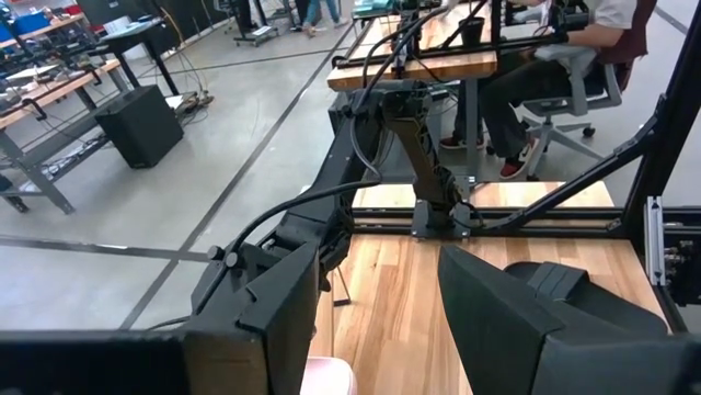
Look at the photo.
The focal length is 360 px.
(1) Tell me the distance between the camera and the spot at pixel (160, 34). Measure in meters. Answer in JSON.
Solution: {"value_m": 3.77}
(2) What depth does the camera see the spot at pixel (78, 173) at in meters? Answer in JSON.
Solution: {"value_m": 3.50}
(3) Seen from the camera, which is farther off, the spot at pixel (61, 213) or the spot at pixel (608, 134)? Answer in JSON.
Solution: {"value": "spot at pixel (61, 213)"}
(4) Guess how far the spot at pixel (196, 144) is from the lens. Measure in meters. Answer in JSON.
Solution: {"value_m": 3.51}
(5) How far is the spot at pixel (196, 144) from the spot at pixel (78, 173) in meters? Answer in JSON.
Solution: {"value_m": 1.23}
